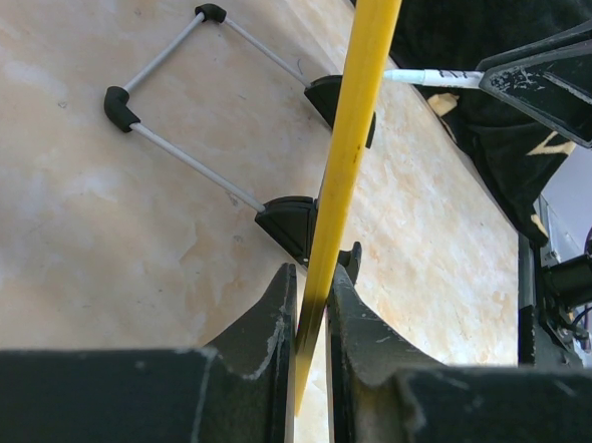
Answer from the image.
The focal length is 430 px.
1. can u tell if the white marker is left or right of gripper
right
2. Tell me the along-axis distance from the gripper's tips to the white marker. I need it in m.
0.165 m
